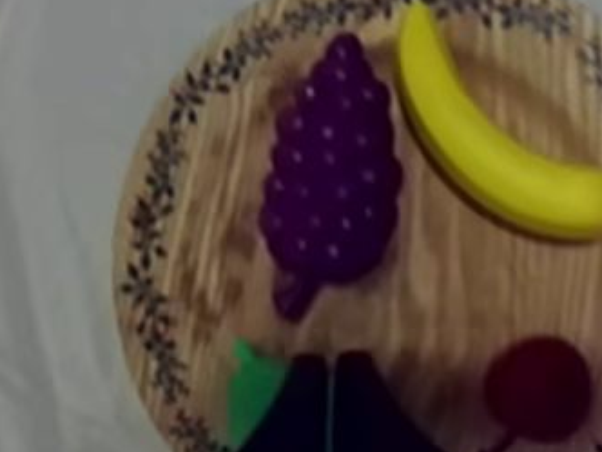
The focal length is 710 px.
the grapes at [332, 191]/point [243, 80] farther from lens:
point [243, 80]
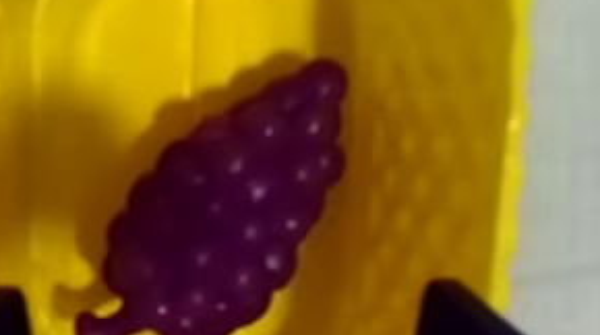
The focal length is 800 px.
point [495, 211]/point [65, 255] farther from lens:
point [65, 255]
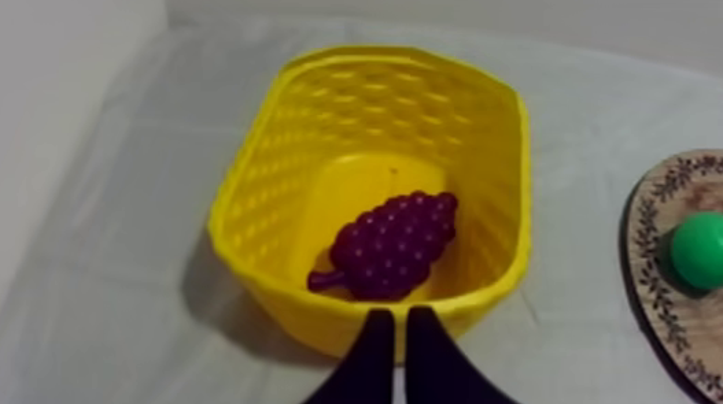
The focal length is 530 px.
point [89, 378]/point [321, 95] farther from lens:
point [321, 95]
